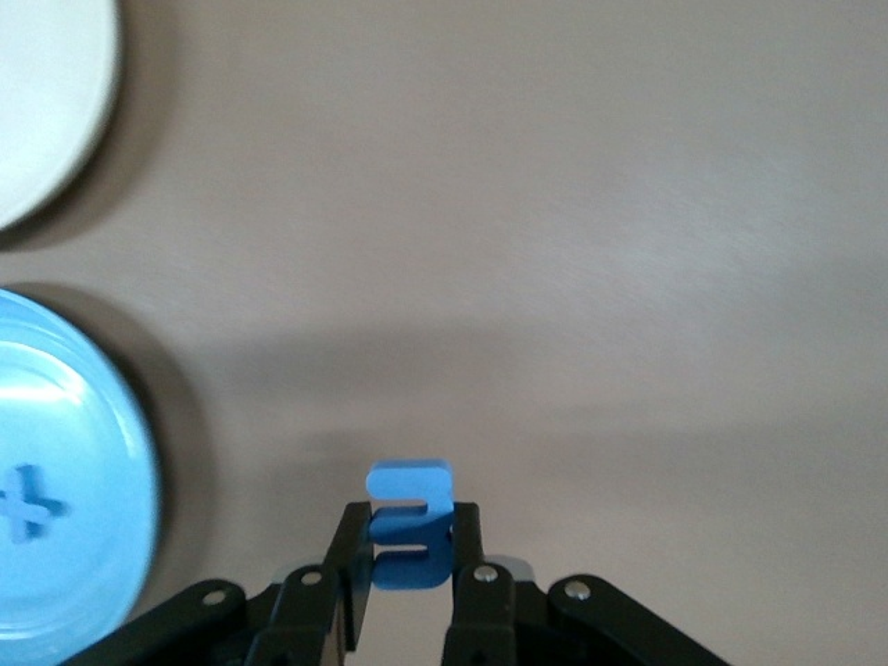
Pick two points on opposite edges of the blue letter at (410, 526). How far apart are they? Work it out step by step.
Actual size ≈ 3.4 cm
Edges: (410, 461), (410, 588)
Size in the image = 588 - 461 = 127 px
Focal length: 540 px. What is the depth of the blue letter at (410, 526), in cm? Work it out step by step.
Depth = focal length × actual size / size in the image = 540 × 3.4 / 127 = 14.5 cm
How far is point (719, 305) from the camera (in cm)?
25.0
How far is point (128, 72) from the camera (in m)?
0.27
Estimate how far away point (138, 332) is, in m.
0.27
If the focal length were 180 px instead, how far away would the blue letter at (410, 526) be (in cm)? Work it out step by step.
Depth = focal length × actual size / size in the image = 180 × 3.4 / 127 = 4.8 cm
